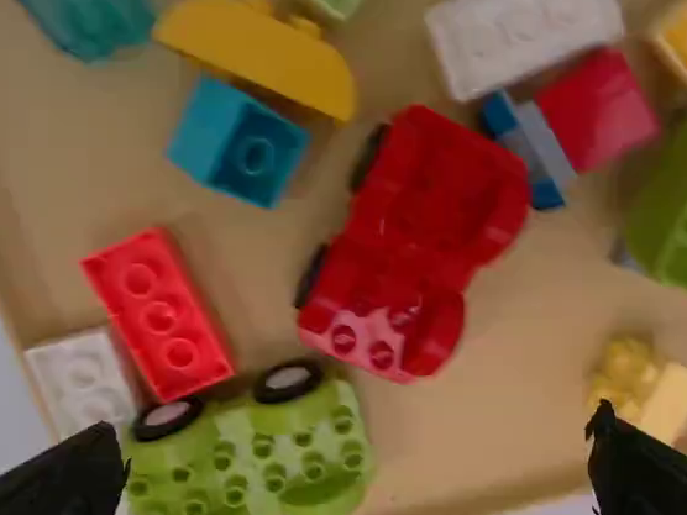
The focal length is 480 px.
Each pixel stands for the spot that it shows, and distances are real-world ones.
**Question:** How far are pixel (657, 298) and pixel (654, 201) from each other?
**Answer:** 0.061 m

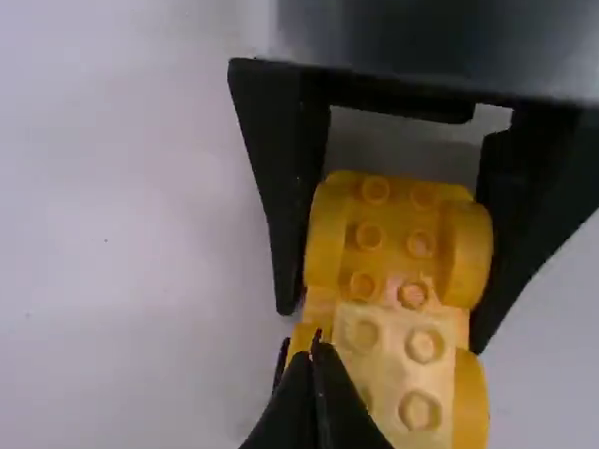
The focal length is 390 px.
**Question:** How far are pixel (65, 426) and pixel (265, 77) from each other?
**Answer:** 0.129 m

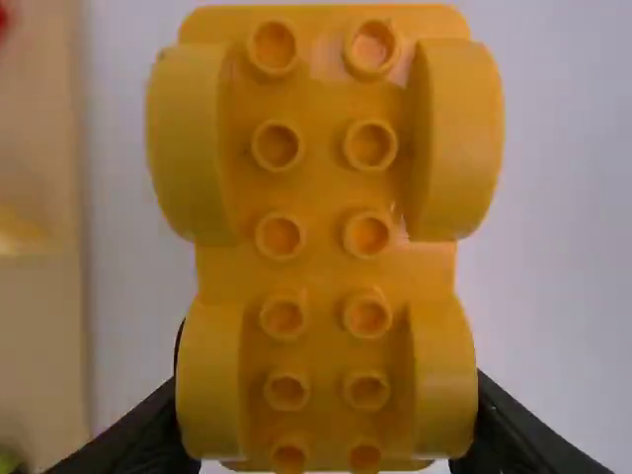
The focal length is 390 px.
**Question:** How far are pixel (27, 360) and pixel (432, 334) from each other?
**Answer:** 0.226 m

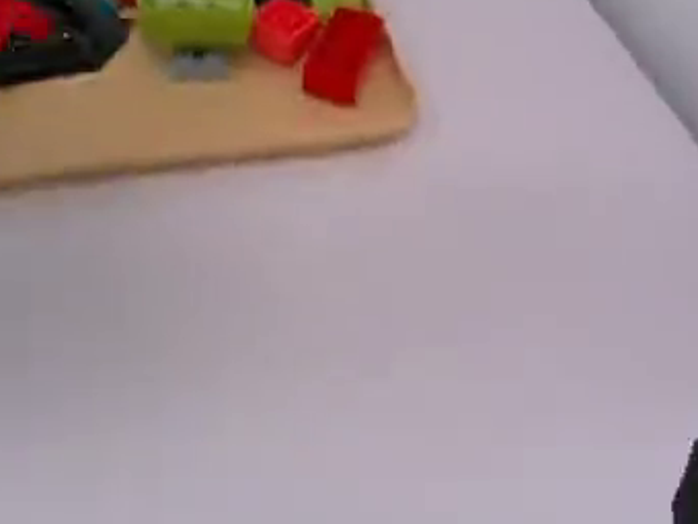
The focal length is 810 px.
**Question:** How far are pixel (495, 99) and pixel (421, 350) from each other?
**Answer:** 0.190 m

